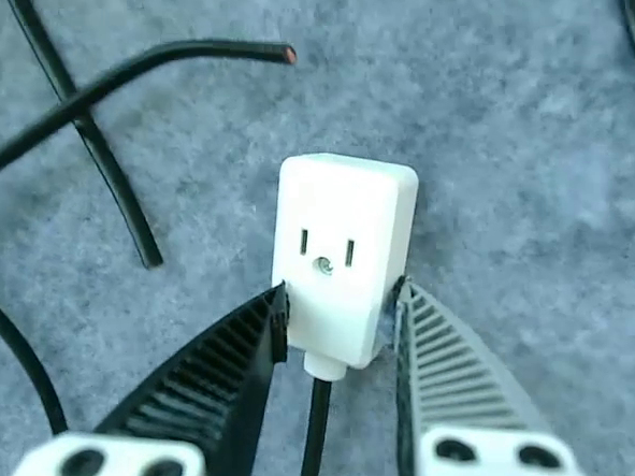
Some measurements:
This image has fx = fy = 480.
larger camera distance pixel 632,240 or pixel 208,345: pixel 632,240
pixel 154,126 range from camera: 145 millimetres
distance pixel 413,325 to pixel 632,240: 64 millimetres
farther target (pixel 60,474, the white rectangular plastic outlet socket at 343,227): the white rectangular plastic outlet socket at 343,227
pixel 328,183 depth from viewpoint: 123 millimetres
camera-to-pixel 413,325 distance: 108 millimetres
